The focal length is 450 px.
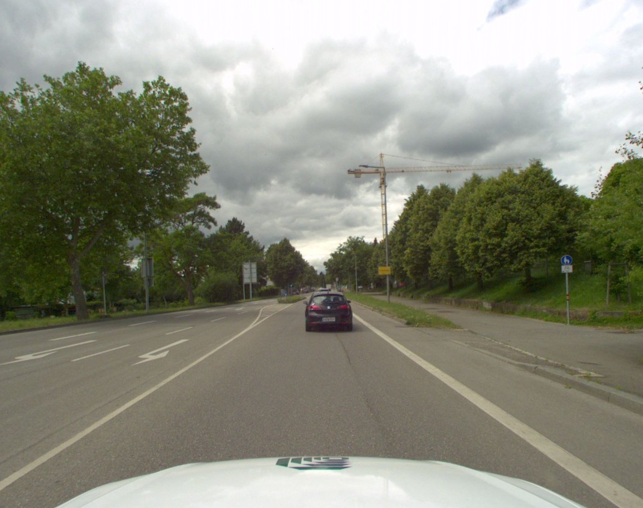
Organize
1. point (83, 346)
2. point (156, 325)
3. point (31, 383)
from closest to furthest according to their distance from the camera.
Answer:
point (31, 383) → point (83, 346) → point (156, 325)

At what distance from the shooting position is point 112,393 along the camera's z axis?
660 centimetres

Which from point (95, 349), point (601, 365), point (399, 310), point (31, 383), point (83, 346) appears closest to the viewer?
point (31, 383)

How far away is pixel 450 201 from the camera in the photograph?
145ft

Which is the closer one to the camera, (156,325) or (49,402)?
(49,402)

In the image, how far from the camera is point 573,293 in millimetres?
22660

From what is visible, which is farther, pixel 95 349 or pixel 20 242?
pixel 20 242

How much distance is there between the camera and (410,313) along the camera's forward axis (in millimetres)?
20407

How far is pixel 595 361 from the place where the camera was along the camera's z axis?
9231 mm

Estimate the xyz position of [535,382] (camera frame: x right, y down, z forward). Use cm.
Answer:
(334, 201, 699)

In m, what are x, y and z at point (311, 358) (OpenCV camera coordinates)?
(-0.24, 2.32, 9.86)

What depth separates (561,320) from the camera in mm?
20513

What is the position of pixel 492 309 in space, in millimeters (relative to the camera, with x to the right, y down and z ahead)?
(11167, 3658, 29548)

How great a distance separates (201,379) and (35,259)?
2258 centimetres

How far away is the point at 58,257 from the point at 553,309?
26641 mm

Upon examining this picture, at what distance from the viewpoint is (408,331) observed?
15.7 m

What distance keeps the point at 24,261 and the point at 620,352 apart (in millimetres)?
29187

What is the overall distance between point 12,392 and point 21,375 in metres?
1.78

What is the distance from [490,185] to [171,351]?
23117 mm

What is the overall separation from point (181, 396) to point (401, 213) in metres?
59.4

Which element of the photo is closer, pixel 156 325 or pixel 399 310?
pixel 156 325

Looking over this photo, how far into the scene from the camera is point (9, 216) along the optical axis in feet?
65.9

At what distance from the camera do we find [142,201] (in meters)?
27.0
